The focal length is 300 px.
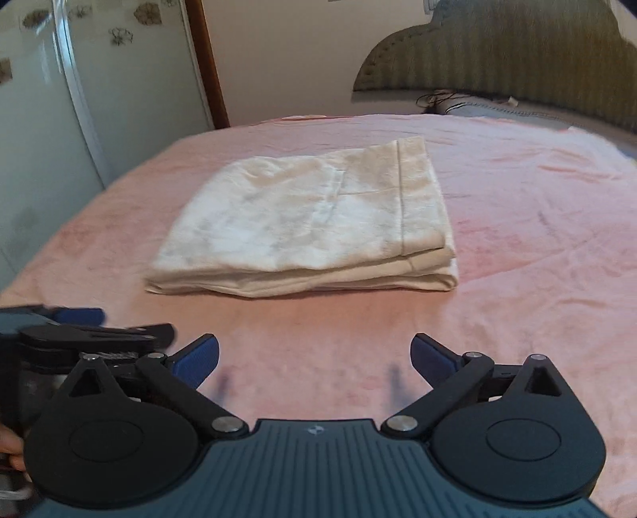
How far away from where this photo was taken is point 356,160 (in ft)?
1.101

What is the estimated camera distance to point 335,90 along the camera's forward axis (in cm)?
127.0

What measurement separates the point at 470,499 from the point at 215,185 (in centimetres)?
38.6

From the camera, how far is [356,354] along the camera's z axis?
0.644 ft

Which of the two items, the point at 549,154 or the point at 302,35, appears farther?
the point at 302,35

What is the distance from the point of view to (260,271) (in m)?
0.231

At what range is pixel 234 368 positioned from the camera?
200mm

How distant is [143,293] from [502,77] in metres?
1.537

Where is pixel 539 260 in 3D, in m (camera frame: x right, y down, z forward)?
(0.207, -0.007, 0.225)

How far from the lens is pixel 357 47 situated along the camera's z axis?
109.7 cm

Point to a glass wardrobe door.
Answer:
(60, 100)

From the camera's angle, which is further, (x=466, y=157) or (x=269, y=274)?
(x=466, y=157)

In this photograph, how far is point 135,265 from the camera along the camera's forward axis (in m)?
0.323

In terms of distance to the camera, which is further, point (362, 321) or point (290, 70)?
point (290, 70)

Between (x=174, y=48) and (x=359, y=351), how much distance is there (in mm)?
1599

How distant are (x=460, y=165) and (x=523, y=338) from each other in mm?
319

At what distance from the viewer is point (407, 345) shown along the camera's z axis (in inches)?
7.67

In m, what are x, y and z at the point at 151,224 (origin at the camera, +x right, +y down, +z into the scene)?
(-0.257, -0.067, 0.397)
